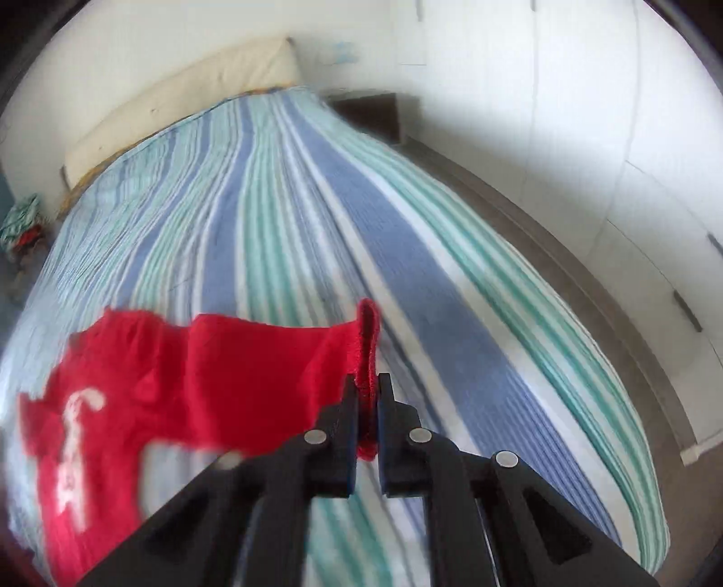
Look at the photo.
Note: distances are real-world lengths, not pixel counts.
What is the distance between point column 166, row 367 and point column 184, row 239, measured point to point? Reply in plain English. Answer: Measured in 3D, the distance from point column 166, row 367 to point column 184, row 239 is 27.2 cm.
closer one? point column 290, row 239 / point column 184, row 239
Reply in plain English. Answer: Measured from the camera, the closer of point column 290, row 239 and point column 184, row 239 is point column 290, row 239.
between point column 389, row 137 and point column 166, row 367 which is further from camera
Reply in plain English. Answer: Between point column 166, row 367 and point column 389, row 137, the one that lies farther from the camera is point column 389, row 137.
